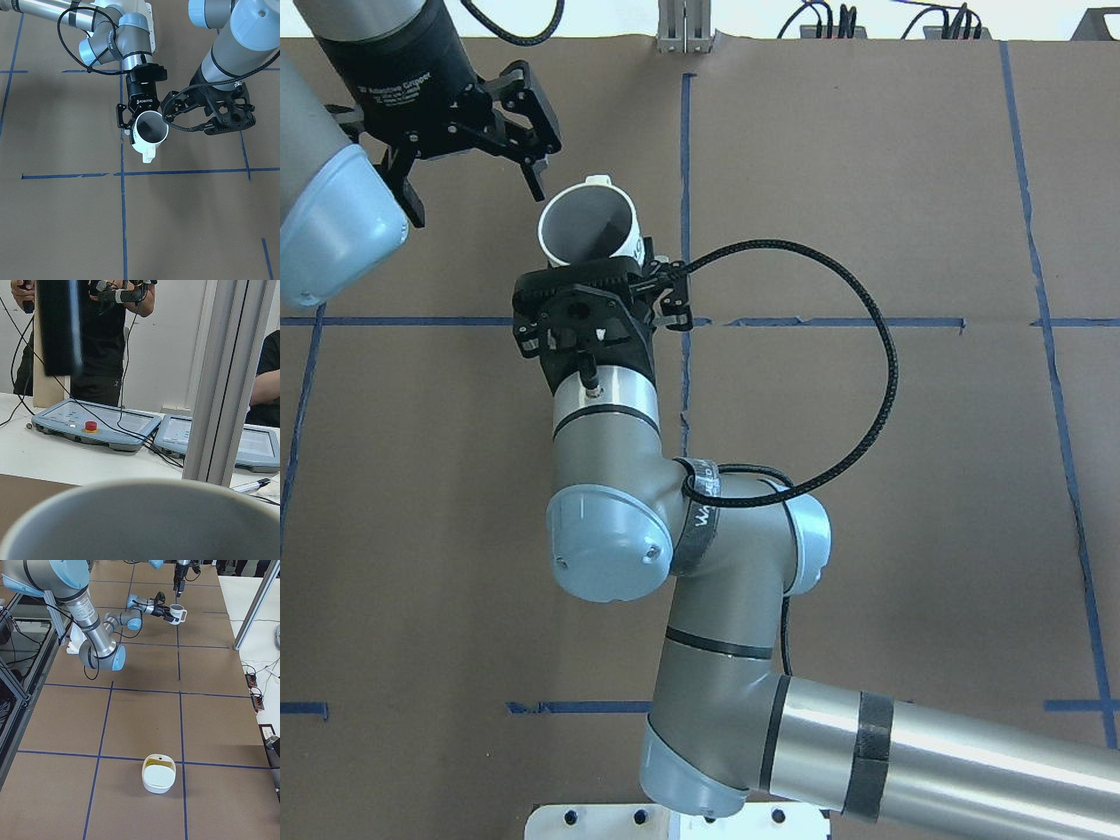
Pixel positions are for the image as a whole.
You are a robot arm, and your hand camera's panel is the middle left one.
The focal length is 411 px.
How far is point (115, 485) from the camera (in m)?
0.14
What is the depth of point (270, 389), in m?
1.55
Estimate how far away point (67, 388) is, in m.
1.24
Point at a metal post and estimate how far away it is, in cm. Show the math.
Position in the image: (236, 349)
Opposite edges: (207, 345), (259, 355)
Size in the image = sqrt((259 - 207)**2 + (355 - 345)**2) = 53 px
Actual size ~ 6.0 cm
Distance from the camera = focal length * actual size / size in the image = 411 * 6.0 / 53 = 46.5 cm
